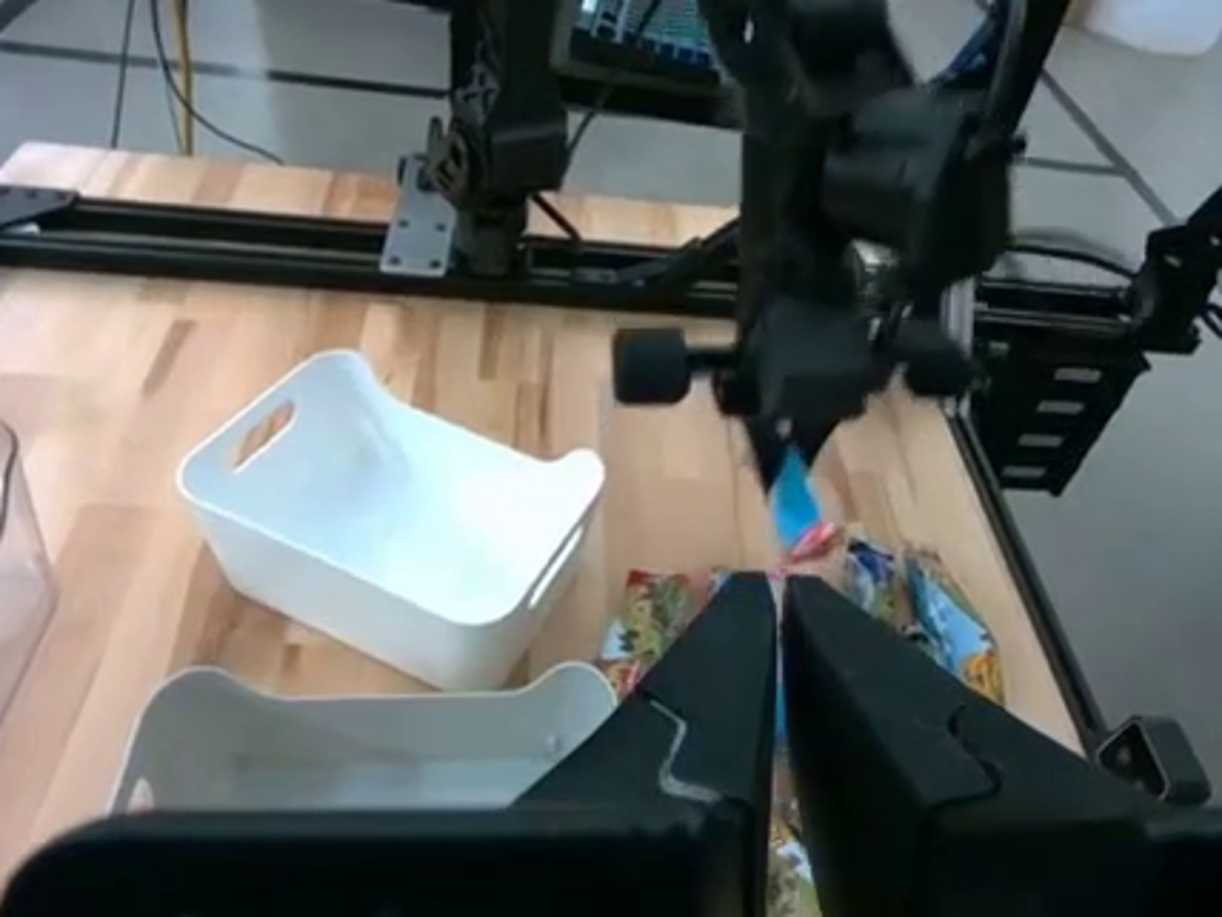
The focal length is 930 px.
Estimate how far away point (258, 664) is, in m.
0.48
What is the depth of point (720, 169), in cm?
245.2
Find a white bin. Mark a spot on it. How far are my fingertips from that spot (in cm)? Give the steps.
Where the fingertips would meet: pixel (778, 613), depth ≈ 11.0 cm
White bin: pixel (395, 529), depth ≈ 54.0 cm
Forward = object depth − fingertip depth = 54.0 − 11.0 = 43.0 cm
Right of the fingertips ≈ -18.4 cm
Down from the fingertips ≈ 2.7 cm
Straight-line distance = √(forward² + right² + down²) = √(43.0² + (-18.4)² + 2.7²) = 46.8 cm
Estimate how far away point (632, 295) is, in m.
0.75
